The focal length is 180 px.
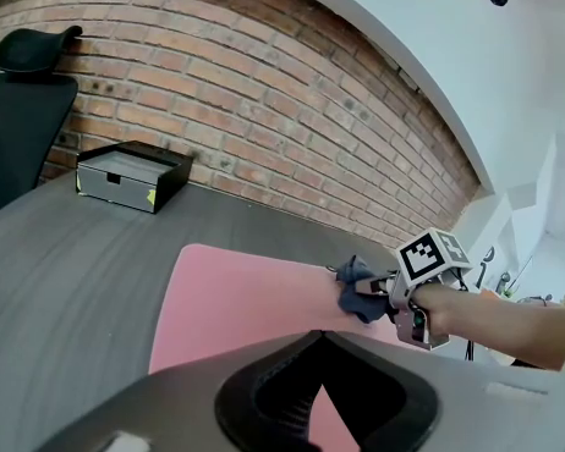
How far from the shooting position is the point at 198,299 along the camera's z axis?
8.95 inches

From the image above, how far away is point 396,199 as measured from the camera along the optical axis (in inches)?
30.17

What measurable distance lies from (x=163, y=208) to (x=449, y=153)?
120.3 cm

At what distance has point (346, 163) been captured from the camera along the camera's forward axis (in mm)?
651

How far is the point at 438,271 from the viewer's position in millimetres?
168

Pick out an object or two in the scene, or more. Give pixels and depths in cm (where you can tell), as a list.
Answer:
- box [132, 175]
- office chair [14, 109]
- cloth [354, 295]: 31.1 cm

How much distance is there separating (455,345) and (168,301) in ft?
2.079

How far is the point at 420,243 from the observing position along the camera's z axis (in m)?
0.205

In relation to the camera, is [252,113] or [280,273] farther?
[252,113]

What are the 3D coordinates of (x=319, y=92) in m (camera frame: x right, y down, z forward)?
(0.102, -0.436, 0.527)

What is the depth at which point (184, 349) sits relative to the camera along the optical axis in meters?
0.162

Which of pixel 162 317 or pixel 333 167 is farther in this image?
pixel 333 167

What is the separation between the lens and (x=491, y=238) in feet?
2.739

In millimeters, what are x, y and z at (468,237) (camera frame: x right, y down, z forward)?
(1241, 46, 857)

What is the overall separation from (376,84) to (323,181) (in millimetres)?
410

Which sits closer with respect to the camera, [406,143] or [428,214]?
[406,143]

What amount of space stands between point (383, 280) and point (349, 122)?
1.855ft

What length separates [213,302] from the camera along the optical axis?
0.766 ft
